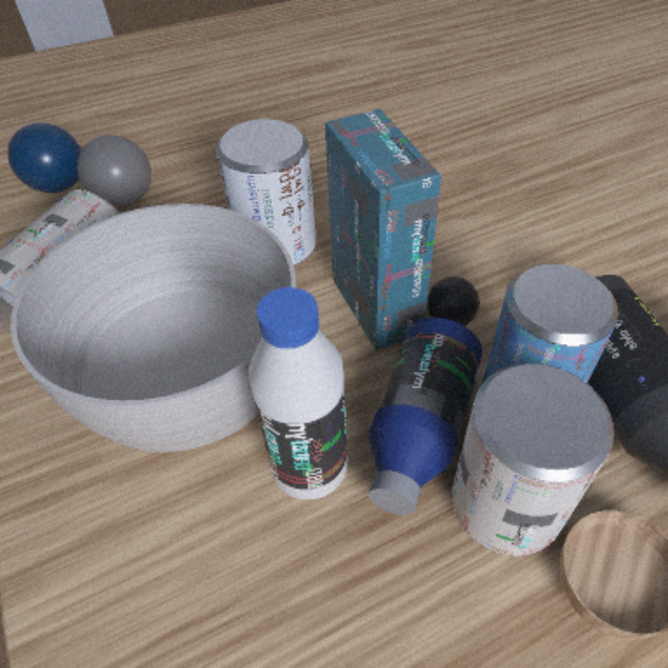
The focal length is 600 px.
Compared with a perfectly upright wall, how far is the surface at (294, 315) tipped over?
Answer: ~90 degrees
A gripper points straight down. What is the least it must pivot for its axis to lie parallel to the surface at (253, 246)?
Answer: ~5 degrees
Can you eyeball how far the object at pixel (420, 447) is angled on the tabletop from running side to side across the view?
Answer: ~69 degrees
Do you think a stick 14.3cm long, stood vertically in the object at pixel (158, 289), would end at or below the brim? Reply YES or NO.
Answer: NO
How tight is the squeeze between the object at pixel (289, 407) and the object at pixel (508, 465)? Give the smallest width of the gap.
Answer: ~7.3cm
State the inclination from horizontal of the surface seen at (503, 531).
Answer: ~90 degrees
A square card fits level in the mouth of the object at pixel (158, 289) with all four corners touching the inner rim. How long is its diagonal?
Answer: ~18.2cm
